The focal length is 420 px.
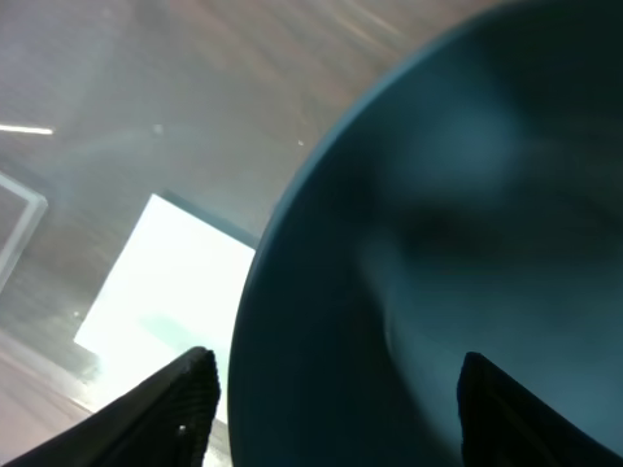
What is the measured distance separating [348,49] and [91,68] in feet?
0.36

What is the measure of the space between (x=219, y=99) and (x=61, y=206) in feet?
0.27

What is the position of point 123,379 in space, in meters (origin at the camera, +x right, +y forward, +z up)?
(-0.082, 0.188, -0.064)

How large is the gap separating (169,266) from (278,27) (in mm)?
111

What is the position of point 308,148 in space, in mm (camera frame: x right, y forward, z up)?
(-1, 176, 36)

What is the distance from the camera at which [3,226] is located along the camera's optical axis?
0.617ft

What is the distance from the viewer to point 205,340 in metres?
0.18

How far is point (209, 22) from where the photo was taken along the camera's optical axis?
177 millimetres

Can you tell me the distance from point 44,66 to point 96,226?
7.1 cm

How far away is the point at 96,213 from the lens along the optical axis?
0.607ft

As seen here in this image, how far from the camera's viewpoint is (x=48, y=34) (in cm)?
18.2

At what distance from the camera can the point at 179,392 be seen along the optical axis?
3.16 inches

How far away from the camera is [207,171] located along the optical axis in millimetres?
181

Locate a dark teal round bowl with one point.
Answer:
(505, 195)

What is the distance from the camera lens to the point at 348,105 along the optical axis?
0.574ft
